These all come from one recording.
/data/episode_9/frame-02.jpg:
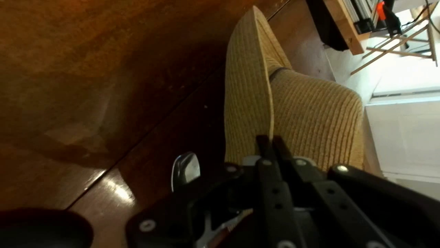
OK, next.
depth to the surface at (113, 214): 24.8 cm
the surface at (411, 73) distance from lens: 265.2 cm
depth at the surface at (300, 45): 46.3 cm
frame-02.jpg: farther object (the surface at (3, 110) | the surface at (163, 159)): The surface at (163, 159)
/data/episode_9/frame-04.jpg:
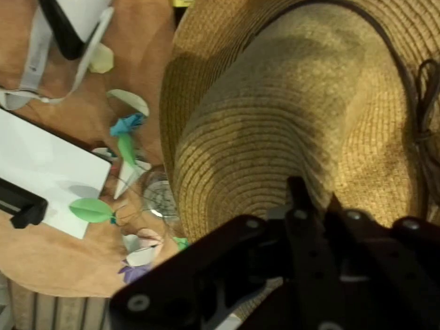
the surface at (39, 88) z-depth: 57.8 cm
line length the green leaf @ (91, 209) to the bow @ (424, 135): 47.3 cm
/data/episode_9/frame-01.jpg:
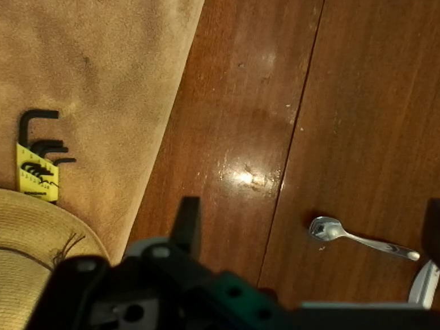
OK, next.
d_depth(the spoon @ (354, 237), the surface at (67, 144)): 9.4 cm
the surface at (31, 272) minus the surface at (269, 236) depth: -11.5 cm
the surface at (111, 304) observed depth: 10.8 cm
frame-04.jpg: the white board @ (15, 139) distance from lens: 60.1 cm
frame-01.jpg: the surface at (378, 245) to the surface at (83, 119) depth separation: 10.9 cm
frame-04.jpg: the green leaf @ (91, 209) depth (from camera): 54.5 cm
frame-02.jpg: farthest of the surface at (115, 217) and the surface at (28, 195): The surface at (115, 217)
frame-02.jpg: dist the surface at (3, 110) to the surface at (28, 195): 7.1 cm
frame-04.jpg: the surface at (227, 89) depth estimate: 17.7 cm
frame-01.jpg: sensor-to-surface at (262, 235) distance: 63.0 cm
